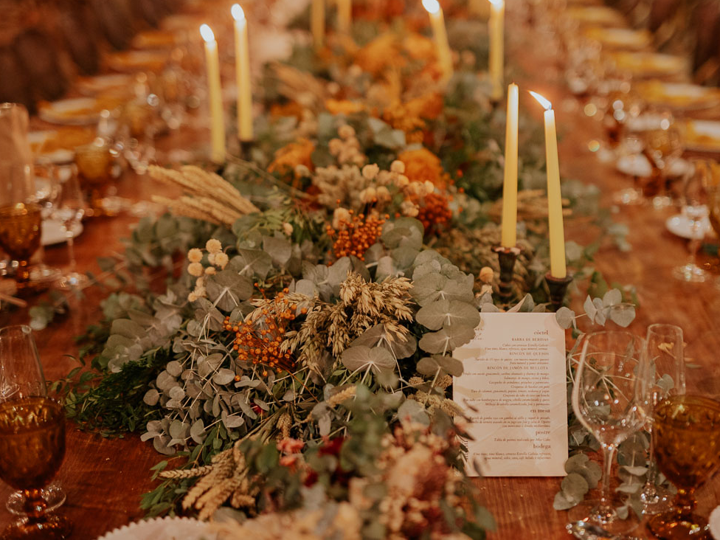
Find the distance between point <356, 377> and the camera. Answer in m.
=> Close to 1.61m.
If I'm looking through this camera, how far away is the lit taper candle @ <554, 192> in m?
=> I'd say 1.72m.
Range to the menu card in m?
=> About 1.63m from the camera.
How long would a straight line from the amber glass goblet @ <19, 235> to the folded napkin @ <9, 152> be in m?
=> ~0.31m
